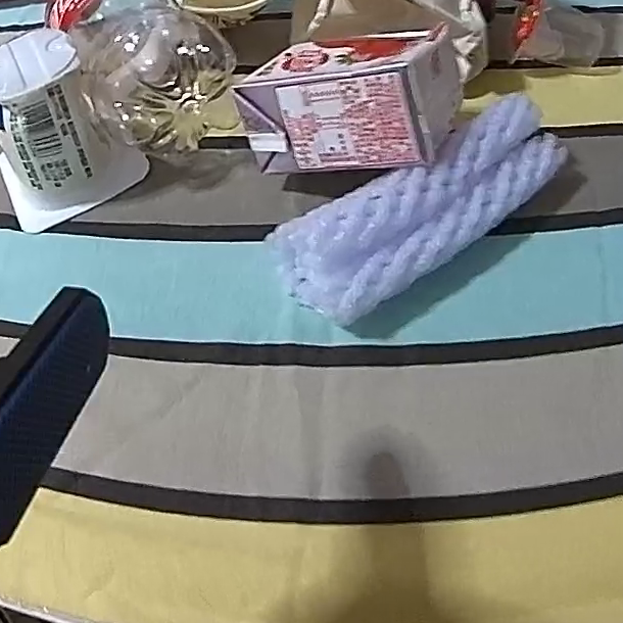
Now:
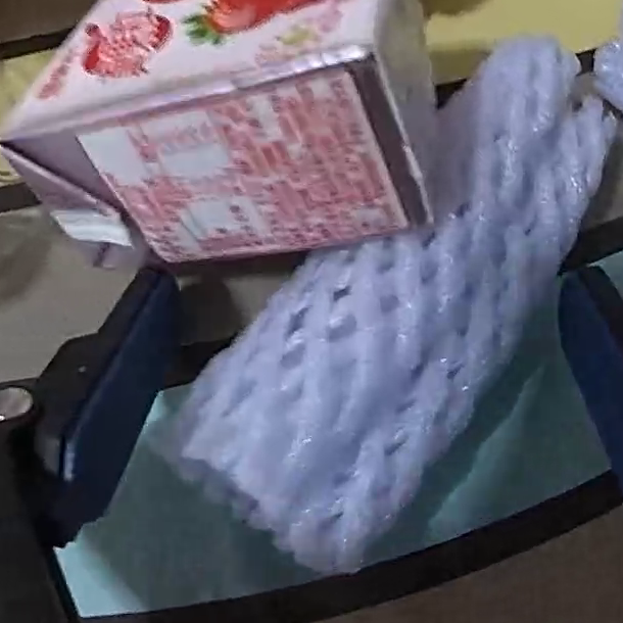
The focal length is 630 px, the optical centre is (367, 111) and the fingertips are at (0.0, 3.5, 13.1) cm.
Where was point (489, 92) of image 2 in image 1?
[483, 117]
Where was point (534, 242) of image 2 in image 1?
[490, 195]
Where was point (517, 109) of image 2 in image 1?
[494, 127]
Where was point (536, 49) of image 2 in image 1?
[516, 101]
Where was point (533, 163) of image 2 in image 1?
[500, 157]
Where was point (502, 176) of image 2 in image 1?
[477, 156]
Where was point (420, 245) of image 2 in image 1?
[424, 173]
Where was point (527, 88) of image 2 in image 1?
[504, 119]
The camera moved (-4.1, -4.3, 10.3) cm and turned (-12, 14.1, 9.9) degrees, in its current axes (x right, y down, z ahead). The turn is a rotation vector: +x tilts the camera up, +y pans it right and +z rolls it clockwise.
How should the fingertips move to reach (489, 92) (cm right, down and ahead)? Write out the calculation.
Match in image 1: (483, 117)
Lens distortion: small
With the camera's turn undone = (483, 117) rotated by (12, -14.1, -9.9) degrees = (315, -23)
Parallax in x = 315 − 489 = -174 px
Pixels from centre = 315 − 367 = -52 px
Depth = (focal length × move right − pixels from centre × move ahead) / parallax = (630 × (-4.1) − (-52) × 10.3) / (-174) = (-2583 − (-535.6)) / (-174) = -2047.4 / (-174) = 11.8 cm
Right of the camera = (x − centre x) × depth / focal length = (489 − 367) × 11.8 / 630 = 2.3 cm
Down from the camera = (y − centre y) × depth / focal length = (92 − 111) × 11.8 / 630 = -0.4 cm
Offset = (right, down, depth) − fingertips = (2.3, -0.4, 11.8) − (0.0, 3.5, 13.1) = (2.3, -3.9, -1.3) cm
Would the fingertips close on that exact spot? no
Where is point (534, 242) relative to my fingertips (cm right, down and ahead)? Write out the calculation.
Match in image 1: (490, 195)
Lens distortion: small
With the camera's turn undone = (490, 195) rotated by (12, -14.1, -9.9) degrees = (334, 54)
Parallax in x = 334 − 534 = -200 px
Pixels from centre = 334 − 367 = -33 px
Depth = (focal length × move right − pixels from centre × move ahead) / parallax = (630 × (-4.1) − (-33) × 10.3) / (-200) = (-2583 − (-339.9)) / (-200) = -2243.1 / (-200) = 11.2 cm
Right of the camera = (x − centre x) × depth / focal length = (534 − 367) × 11.2 / 630 = 3.0 cm
Down from the camera = (y − centre y) × depth / focal length = (242 − 111) × 11.2 / 630 = 2.3 cm
Offset = (right, down, depth) − fingertips = (3.0, 2.3, 11.2) − (0.0, 3.5, 13.1) = (3.0, -1.2, -1.9) cm
Would the fingertips close on that exact spot? maybe
